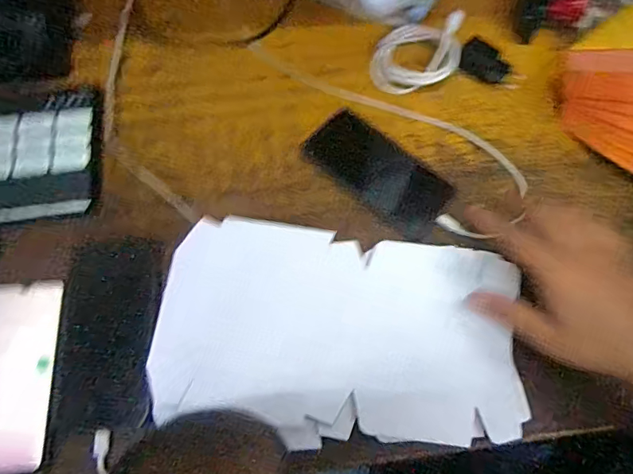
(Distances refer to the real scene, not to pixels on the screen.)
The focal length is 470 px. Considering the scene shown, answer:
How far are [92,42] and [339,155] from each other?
319 millimetres

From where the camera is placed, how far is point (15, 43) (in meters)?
0.533

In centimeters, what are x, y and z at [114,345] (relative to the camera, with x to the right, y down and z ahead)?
(-18.1, 9.8, 43.3)

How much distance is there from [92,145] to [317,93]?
249 millimetres

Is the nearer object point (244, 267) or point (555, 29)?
point (244, 267)

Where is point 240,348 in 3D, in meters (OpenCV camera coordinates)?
(-0.068, 0.101, 0.428)

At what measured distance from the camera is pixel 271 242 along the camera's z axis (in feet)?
1.518

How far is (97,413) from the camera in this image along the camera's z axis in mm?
408

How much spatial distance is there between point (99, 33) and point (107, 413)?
0.421m

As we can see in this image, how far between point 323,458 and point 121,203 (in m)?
0.317

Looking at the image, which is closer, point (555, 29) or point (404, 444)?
point (404, 444)

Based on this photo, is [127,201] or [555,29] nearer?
[127,201]

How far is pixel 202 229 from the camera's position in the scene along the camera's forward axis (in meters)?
0.457

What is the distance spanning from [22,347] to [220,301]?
6.76 inches

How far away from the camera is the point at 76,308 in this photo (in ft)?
1.456

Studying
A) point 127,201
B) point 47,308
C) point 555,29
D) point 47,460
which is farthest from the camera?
point 555,29

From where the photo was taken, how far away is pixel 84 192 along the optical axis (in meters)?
0.504

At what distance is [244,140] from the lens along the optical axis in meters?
0.520

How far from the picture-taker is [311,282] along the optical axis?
44.9 cm

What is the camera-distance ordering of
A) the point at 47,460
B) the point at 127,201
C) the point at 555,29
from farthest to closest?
the point at 555,29
the point at 127,201
the point at 47,460

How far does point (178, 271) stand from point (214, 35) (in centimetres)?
30.2

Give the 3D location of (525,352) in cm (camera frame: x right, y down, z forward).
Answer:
(19.0, 10.6, 41.3)

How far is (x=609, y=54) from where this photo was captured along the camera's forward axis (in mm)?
425
